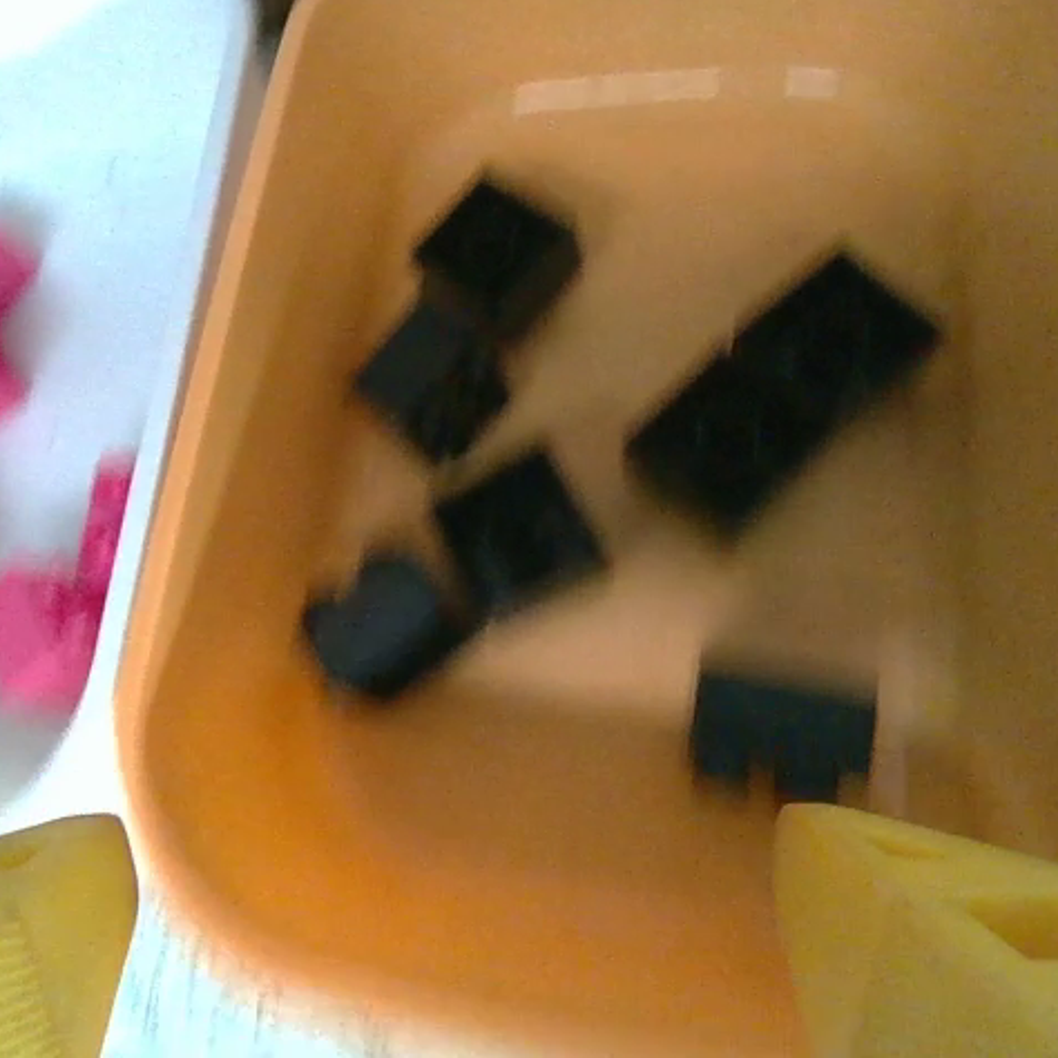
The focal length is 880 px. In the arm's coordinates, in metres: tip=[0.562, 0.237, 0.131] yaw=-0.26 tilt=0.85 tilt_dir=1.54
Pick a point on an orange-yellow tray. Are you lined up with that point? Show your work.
Orange-yellow tray: pixel (1039, 434)
Spot straight below the gripper: (573, 862)
Error right in the image ≈ 0.090 m
Error up in the image ≈ 0.064 m
Image right, in the arm's axes = (cos(yaw), sin(yaw)) = (cos(-0.26), sin(-0.26)) = (0.966, -0.257)
Image up, in the arm's axes = (-sin(yaw), cos(yaw)) = (0.257, 0.966)
Move = error right × image right + error up × image up = 0.090 × (0.966, -0.257) + 0.064 × (0.257, 0.966) = (0.103, 0.039) m
Target = tip + move = (0.562, 0.237) + (0.103, 0.039) = (0.665, 0.276) m
Length of the move = √(0.103² + 0.039²) = 0.110 m
Lined up (within 0.02 m)? 0.110 ≥ 0.02, so no
